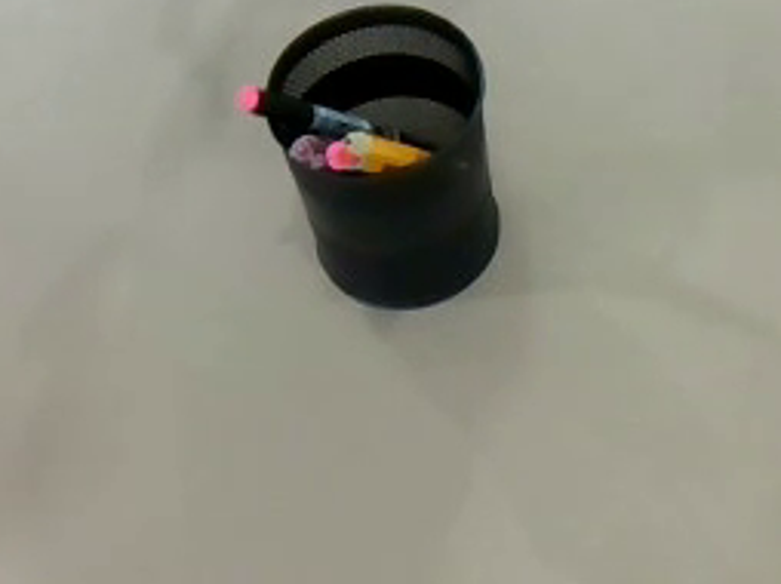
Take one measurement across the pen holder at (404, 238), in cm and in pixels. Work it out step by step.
Actual size ≈ 12.5 cm
Opposite edges: (358, 9), (431, 301)
Apparent size = √((431 − 358)² + (301 − 9)²) = 301 px
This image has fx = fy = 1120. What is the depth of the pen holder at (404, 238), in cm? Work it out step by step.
Distance = focal length × actual size ÷ apparent size = 1120 × 12.5 ÷ 301 = 46.5 cm
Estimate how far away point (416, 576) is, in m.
0.43
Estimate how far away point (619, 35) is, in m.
0.52
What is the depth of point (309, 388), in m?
0.47
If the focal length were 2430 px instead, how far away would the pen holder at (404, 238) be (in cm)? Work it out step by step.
Distance = focal length × actual size ÷ apparent size = 2430 × 12.5 ÷ 301 = 100.9 cm
